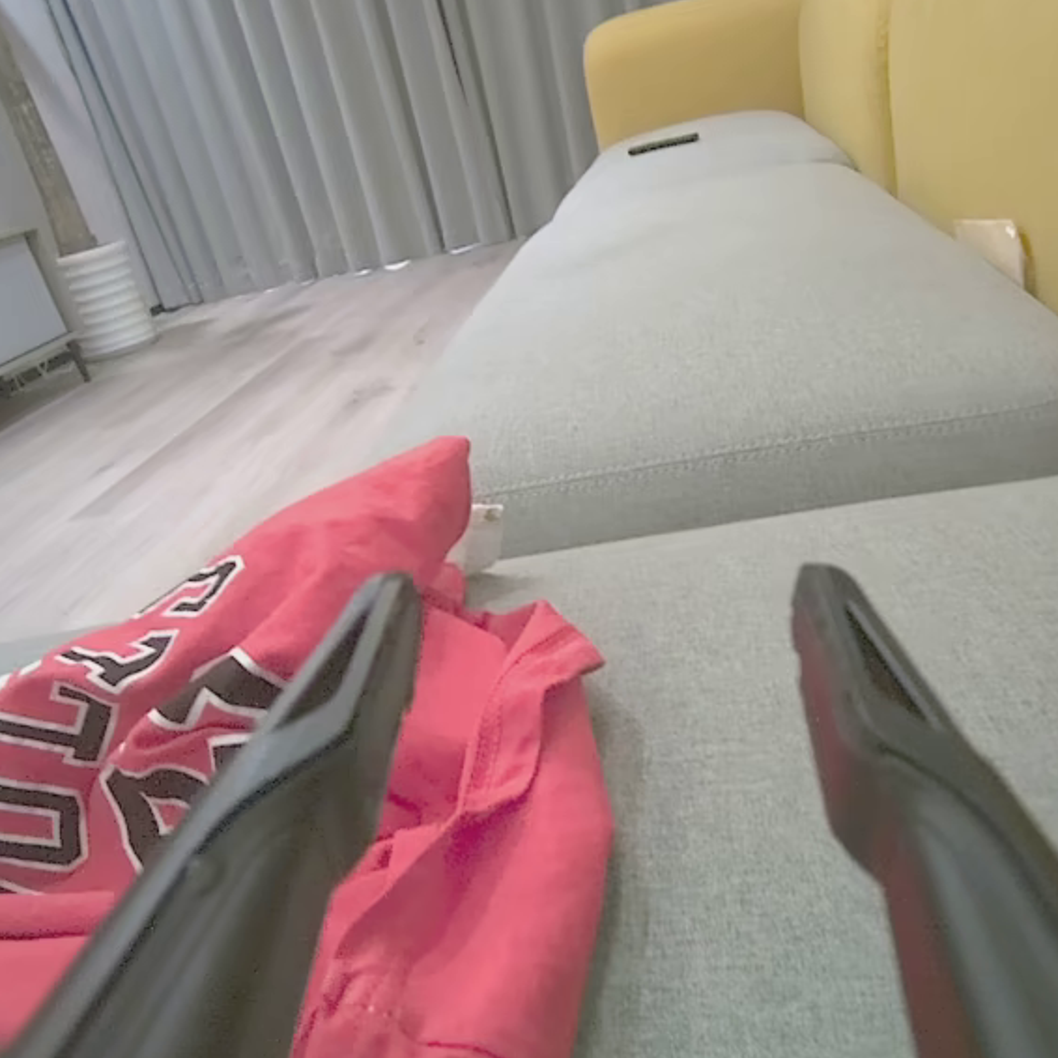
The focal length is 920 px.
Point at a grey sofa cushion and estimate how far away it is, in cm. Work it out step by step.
Pixel: (746, 354)
Edge pixels: (415, 395), (1035, 302)
Apparent span = √((1035 − 415)² + (395 − 302)²) = 627 px
Actual span ≈ 49.3 cm
Depth = focal length × actual span ÷ apparent span = 920 × 49.3 ÷ 627 = 72.3 cm
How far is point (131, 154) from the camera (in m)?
3.682
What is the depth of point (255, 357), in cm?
272.6
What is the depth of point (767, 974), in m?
0.205
